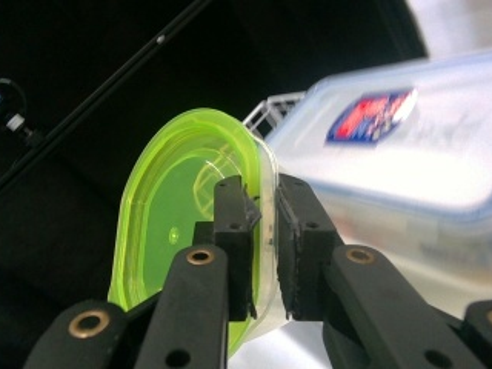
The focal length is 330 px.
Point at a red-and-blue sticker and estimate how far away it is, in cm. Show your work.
Pixel: (375, 113)
Edges: (340, 142), (406, 90)
Apparent size = √((406 − 340)² + (142 − 90)²) = 84 px
Physical size ≈ 5.3 cm
Distance from the camera = focal length × physical size / apparent size = 330 × 5.3 / 84 = 20.8 cm
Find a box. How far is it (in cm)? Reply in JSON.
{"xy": [417, 140], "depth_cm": 17.7}
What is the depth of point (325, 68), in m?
1.334
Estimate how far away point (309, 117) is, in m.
0.270
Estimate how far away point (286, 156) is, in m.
0.251
